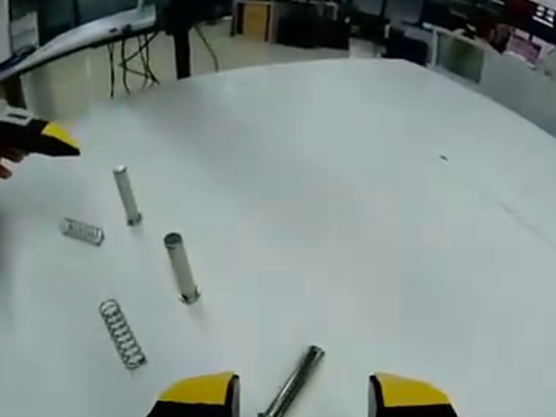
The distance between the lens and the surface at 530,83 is 0.75 m.
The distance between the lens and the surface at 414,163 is 0.40 m.
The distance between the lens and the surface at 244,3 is 4.43 m.
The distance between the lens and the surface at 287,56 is 3.91 m.
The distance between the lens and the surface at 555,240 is 0.29 m.
